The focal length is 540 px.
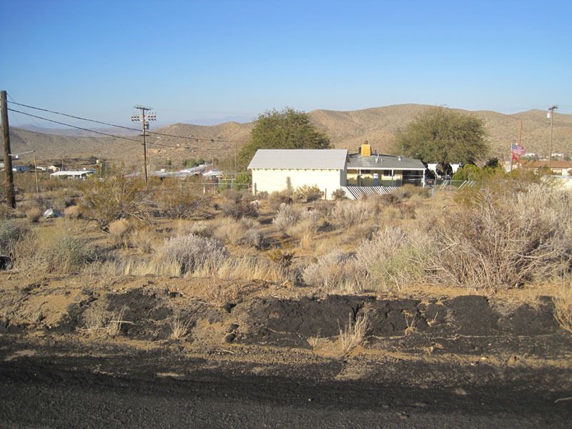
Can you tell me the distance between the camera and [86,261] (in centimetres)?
1190

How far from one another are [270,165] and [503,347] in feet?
135

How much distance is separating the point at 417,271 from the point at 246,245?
11.2m

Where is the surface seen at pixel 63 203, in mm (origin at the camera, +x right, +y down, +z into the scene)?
(-14952, -744, 36250)

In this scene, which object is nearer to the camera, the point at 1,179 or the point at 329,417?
the point at 329,417

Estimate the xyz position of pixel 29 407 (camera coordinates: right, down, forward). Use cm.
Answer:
(-228, 171, 480)

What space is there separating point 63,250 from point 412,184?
146 feet

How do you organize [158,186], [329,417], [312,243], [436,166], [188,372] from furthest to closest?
[436,166], [158,186], [312,243], [188,372], [329,417]

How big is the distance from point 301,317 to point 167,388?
84.7 inches

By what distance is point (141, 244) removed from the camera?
17.5 metres

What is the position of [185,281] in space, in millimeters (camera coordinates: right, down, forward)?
(-1594, 1061, 8570)

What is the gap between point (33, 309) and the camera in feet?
24.5

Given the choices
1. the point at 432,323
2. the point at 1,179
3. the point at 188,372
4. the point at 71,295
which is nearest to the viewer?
the point at 188,372

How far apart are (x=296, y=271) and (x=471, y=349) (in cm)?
683

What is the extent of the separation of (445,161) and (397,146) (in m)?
7.10

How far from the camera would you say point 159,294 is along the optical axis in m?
7.78

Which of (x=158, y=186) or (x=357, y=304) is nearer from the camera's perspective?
(x=357, y=304)

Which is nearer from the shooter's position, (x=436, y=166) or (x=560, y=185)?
(x=560, y=185)

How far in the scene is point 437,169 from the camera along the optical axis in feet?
210

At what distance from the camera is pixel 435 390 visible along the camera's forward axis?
4.98 meters

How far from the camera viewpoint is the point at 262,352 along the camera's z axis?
607 centimetres

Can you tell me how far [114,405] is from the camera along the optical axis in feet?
15.8

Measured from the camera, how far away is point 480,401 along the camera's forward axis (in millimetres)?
4746
